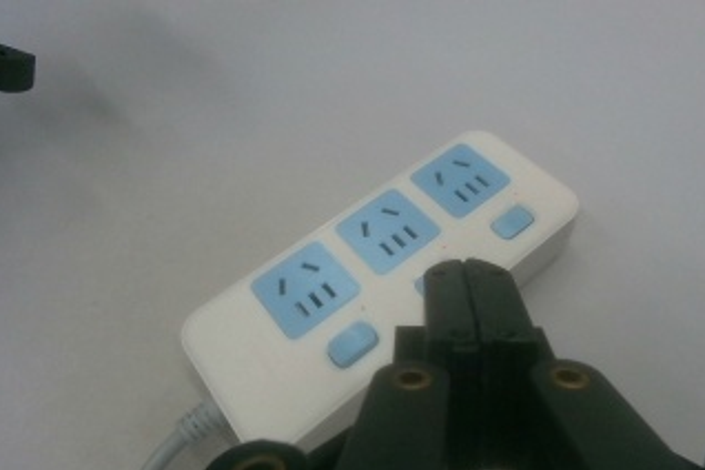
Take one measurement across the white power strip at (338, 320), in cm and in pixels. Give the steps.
Actual size ≈ 16.3 cm
Endpoints: (218, 402), (551, 177)
Size in pixels = √((551 − 218)² + (402 − 177)²) = 402 px
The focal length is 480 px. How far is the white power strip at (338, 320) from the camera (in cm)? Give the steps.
Depth = focal length × actual size ÷ size in pixels = 480 × 16.3 ÷ 402 = 19.5 cm
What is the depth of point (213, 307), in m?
0.190
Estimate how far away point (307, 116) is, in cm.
29.0
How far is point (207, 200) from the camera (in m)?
0.259
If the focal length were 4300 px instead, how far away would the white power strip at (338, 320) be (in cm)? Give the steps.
Depth = focal length × actual size ÷ size in pixels = 4300 × 16.3 ÷ 402 = 174.4 cm
